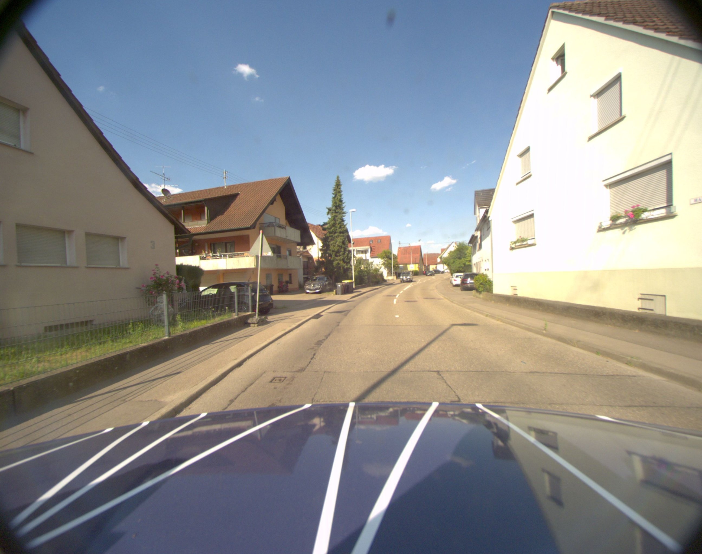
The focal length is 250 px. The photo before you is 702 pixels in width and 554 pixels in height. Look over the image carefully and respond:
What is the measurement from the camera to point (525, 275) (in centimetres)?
987

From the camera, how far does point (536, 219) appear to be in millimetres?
9127

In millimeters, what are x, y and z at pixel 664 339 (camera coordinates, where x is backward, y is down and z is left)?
(-5241, 1269, -6630)

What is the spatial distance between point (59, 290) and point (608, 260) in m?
14.3

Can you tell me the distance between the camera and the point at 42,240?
632cm

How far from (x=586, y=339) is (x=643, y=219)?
3.23m

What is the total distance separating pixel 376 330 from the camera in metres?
9.75

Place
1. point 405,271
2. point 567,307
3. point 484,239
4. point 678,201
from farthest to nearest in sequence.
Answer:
point 405,271 → point 484,239 → point 567,307 → point 678,201

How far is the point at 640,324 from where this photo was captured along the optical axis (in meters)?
5.71

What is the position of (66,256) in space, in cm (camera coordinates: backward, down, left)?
(-672, -63, 779)

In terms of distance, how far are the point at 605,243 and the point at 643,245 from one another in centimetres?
98

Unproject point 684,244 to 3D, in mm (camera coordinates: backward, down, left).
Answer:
(-4887, -696, -6588)

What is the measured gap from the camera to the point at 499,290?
466 inches

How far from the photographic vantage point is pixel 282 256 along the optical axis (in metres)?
24.7

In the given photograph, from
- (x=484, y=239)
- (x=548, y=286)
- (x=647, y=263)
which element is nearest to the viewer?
(x=647, y=263)

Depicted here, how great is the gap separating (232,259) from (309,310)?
9969 mm

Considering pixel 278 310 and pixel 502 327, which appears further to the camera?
pixel 278 310

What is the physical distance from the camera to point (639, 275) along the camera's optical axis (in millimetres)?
5732

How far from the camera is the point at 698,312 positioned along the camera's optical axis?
470 centimetres

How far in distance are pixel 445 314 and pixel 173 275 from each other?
12.8 meters

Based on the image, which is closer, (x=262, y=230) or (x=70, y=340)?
(x=70, y=340)

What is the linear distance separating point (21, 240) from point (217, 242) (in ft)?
49.9

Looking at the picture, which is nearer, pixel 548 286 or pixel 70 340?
pixel 70 340
